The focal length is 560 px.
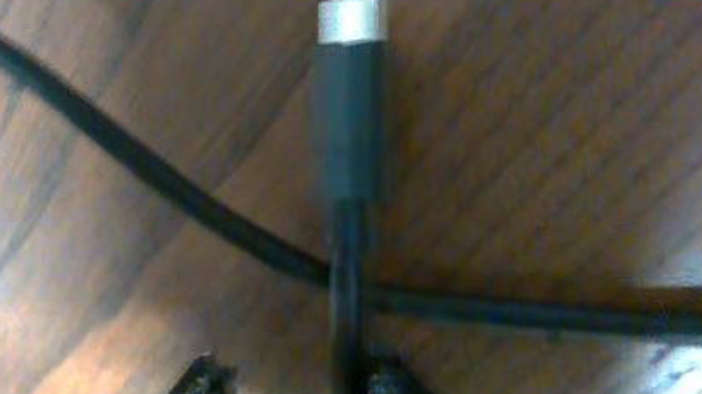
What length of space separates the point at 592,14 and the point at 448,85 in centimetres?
2.0

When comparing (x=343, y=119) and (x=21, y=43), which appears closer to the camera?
(x=343, y=119)

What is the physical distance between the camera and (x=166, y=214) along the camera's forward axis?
0.332ft

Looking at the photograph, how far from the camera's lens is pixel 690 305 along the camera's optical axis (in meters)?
0.082

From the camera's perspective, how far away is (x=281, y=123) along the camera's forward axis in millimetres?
92

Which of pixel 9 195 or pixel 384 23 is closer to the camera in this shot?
pixel 384 23

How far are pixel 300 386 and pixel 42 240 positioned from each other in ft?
0.202

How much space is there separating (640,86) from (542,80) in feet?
0.039

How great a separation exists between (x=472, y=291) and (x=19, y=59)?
87 mm

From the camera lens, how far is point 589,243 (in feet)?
0.276

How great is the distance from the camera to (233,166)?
9.6cm

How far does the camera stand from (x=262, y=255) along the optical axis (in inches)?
3.70

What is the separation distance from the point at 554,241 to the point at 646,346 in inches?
0.77

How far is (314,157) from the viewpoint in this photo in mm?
92

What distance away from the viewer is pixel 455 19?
0.270 feet

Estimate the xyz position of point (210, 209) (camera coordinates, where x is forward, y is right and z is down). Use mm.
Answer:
(94, -24, 2)

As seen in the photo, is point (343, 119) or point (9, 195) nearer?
point (343, 119)

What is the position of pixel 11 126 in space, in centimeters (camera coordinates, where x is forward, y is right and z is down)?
(10.6, -6.9, -1.4)

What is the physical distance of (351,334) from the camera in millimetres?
90

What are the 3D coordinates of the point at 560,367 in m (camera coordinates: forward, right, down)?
(0.089, 0.031, 0.026)

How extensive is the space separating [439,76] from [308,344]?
51 millimetres
